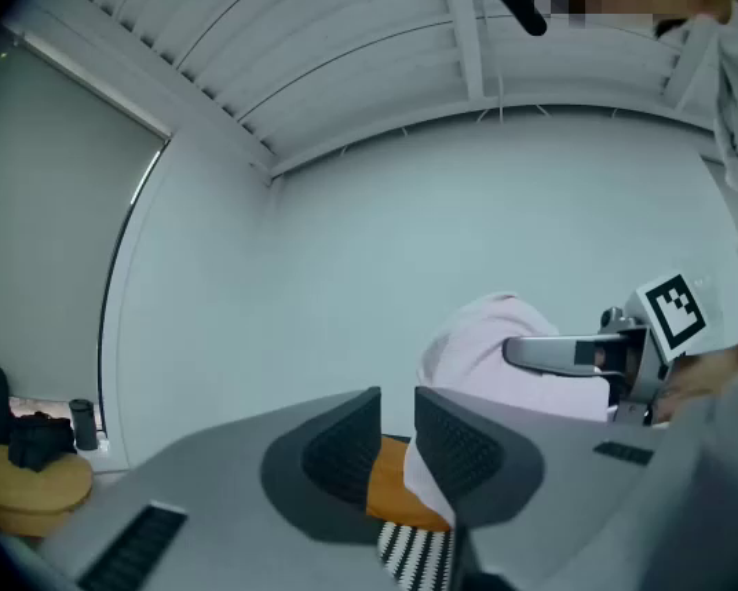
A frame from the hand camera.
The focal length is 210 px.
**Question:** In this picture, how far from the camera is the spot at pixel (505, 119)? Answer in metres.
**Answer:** ~1.044 m

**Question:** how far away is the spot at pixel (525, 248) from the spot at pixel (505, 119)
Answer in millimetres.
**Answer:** ~1109 mm

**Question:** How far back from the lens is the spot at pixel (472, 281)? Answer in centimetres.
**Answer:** ~99.0 cm

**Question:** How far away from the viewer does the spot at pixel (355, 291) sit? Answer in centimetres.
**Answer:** ~128.1 cm

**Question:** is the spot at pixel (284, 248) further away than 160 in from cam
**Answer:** No

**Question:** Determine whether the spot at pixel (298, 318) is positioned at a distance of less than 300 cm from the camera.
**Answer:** Yes

